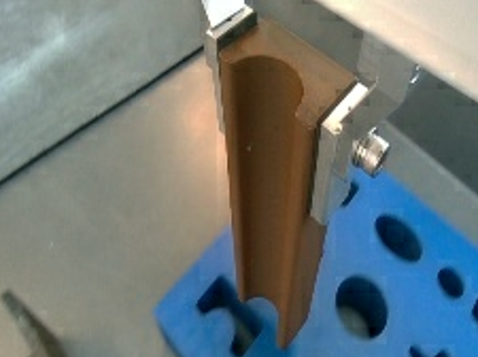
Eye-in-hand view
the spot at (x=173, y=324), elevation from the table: 0.049m
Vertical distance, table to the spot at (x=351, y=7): 0.256m
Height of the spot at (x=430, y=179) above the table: 0.000m
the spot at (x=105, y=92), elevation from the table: 0.015m
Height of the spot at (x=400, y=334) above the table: 0.049m
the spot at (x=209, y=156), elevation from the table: 0.000m
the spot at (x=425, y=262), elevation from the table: 0.049m
